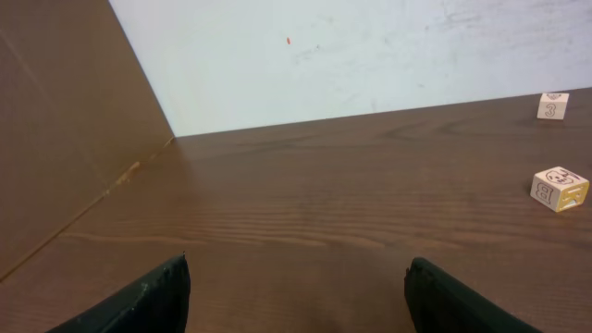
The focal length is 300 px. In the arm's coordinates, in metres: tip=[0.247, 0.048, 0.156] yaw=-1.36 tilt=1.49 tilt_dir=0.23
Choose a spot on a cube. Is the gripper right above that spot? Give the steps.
Cube: at (560, 188)
Where the gripper would land: below the picture
Gap right in the picture: about 0.223 m
Gap up in the picture: about 0.168 m
Picture right, in the arm's axes = (cos(yaw), sin(yaw)) = (cos(-1.36), sin(-1.36)) = (0.209, -0.978)
Picture up, in the arm's axes = (-sin(yaw), cos(yaw)) = (0.978, 0.209)
Move = gap right * picture right + gap up * picture up = 0.223 * (0.209, -0.978) + 0.168 * (0.978, 0.209) = (0.211, -0.183) m
Goal = tip + move = (0.247, 0.048) + (0.211, -0.183) = (0.458, -0.135) m
Distance to move = sqrt(0.211^2 + (-0.183)^2) = 0.279 m
Lined up (within 0.02 m)? 0.279 >= 0.02, so no
